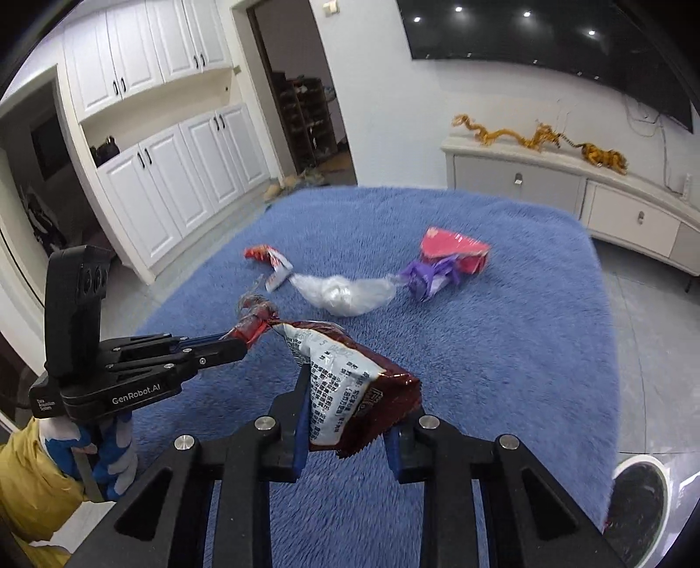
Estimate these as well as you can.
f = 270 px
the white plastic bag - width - 36 mm.
